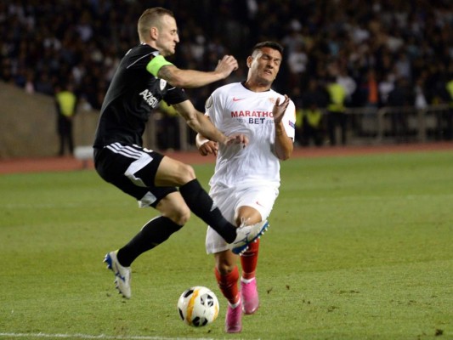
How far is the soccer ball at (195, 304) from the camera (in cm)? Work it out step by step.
Edge pixels: (177, 307), (219, 307)
True size ≈ 29.9 cm
Apparent size = 219 - 177 = 42 px
Focal length ≈ 2050 px
Depth = focal length × true size / apparent size = 2050 × 29.9 / 42 = 1459.4 cm
